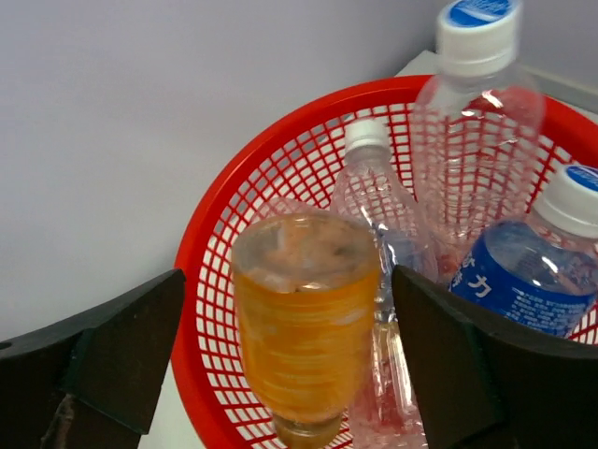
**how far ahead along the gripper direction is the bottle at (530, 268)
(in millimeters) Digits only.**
15

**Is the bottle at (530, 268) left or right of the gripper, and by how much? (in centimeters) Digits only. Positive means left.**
-11.4

